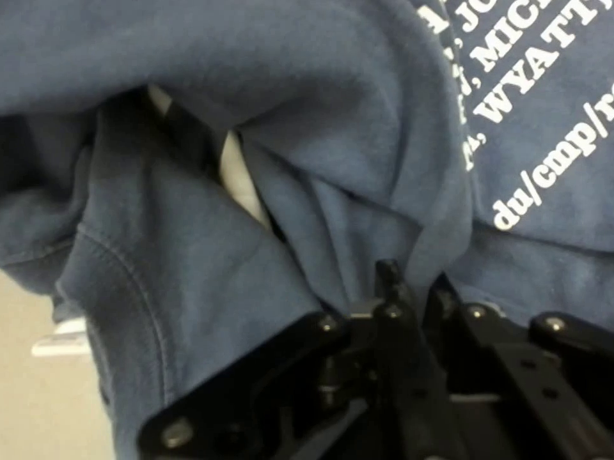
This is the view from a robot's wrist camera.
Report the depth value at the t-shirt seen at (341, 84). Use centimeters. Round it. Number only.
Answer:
15
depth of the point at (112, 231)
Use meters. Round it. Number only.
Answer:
0.16
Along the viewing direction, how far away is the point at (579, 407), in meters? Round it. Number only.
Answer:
0.08
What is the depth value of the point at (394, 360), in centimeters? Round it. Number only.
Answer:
10
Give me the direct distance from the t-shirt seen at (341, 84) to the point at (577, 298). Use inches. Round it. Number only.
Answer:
5
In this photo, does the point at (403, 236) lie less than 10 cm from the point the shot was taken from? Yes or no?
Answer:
no
